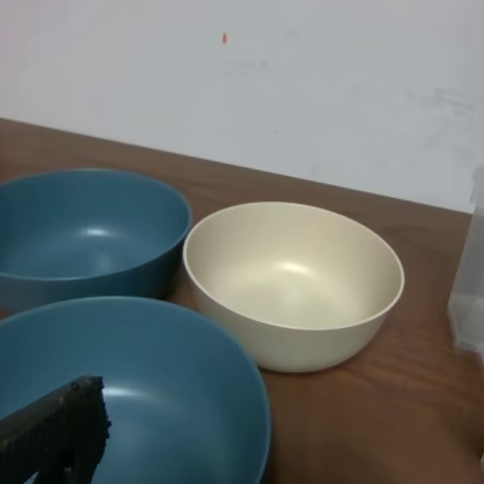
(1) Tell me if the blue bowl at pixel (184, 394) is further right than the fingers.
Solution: No.
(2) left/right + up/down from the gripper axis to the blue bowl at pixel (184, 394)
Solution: 7.3 centimetres left and 12.7 centimetres down.
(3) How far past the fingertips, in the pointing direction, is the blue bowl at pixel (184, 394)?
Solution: About 12.6 centimetres.
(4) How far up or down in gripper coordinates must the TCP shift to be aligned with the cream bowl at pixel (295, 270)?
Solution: 13.4 centimetres down.
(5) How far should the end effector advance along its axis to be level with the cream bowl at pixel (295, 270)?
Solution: About 29.0 centimetres.
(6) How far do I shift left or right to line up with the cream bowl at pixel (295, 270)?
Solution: 1.1 centimetres left.
